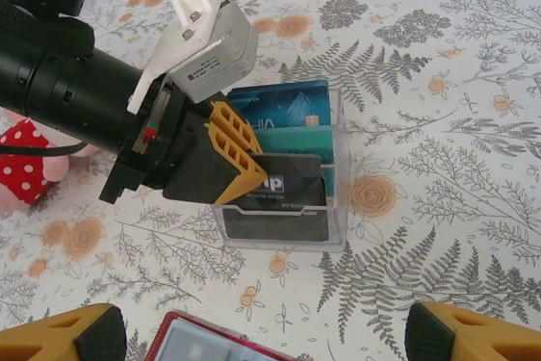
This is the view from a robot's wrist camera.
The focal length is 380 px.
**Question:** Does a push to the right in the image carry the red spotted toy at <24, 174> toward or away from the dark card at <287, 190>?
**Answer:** toward

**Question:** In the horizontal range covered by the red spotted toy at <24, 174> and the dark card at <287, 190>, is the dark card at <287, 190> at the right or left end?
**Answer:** right

